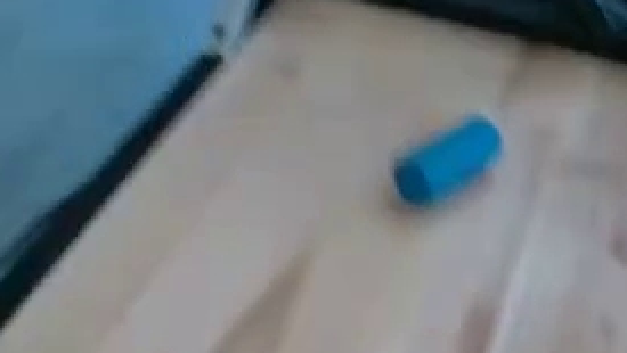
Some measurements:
Answer this for the image: the spot at (425, 35) closer to the camera than the spot at (534, 137)?
A) No B) Yes

A)

Please tell me the depth of the spot at (386, 1) as seen from the camera.
A) 154.8cm B) 59.3cm C) 95.8cm D) 36.7cm

B)

In three-dimensional space, how far apart are the spot at (425, 35) and the spot at (571, 101)?
A) 79.7cm B) 41.9cm C) 22.0cm D) 11.6cm

D)

From where this photo was taken, how far away is the spot at (571, 101)?
A) 109.1cm B) 230.7cm C) 51.6cm D) 24.4cm

C)

